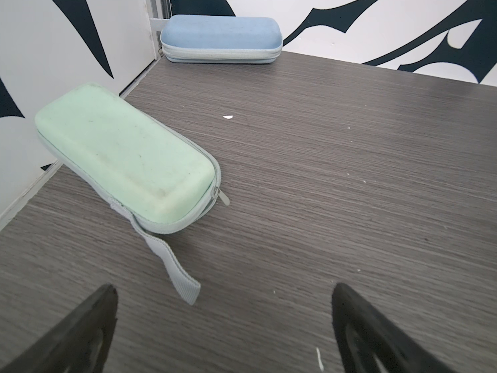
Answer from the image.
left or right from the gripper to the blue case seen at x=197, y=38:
left
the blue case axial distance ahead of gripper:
30.2 centimetres
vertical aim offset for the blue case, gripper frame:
10.6 centimetres up
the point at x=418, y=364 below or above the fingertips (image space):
below
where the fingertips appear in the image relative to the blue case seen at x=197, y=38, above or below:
below
